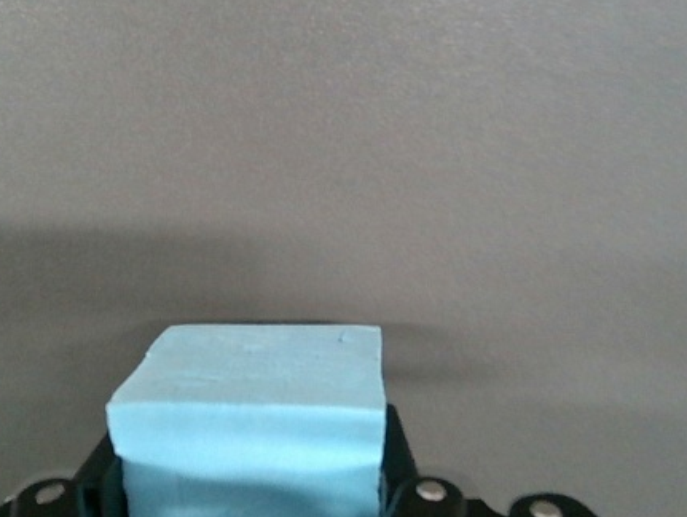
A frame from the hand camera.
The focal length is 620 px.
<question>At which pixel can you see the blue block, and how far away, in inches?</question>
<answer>(252, 453), 4.8 inches</answer>
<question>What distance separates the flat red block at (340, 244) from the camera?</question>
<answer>No flat red block in view, so I can't say.</answer>
